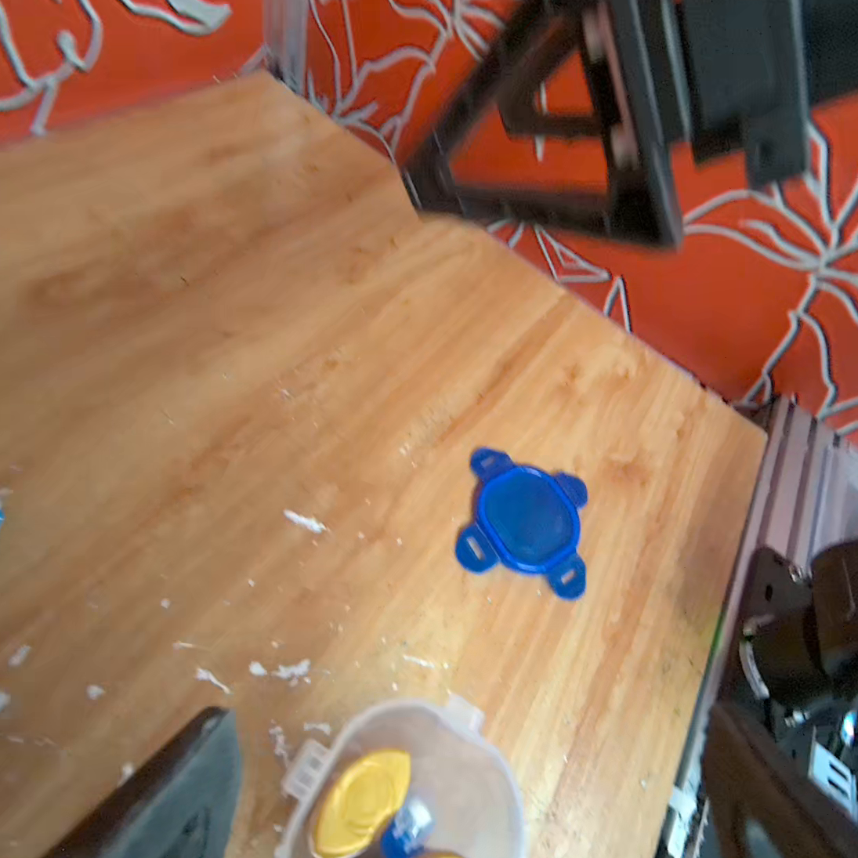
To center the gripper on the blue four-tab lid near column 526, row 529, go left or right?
Right.

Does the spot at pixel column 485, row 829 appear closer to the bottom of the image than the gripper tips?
Yes.

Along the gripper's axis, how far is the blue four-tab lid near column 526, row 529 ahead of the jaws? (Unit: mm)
About 266 millimeters.

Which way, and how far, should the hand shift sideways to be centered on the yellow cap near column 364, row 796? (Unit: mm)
38 millimeters to the left.

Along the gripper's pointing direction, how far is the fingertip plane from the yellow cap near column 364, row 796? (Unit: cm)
About 5.0 centimeters.

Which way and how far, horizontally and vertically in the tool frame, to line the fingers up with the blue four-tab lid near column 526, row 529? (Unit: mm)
44 millimeters to the right / 155 millimeters down.

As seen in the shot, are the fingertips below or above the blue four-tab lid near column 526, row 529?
Below.

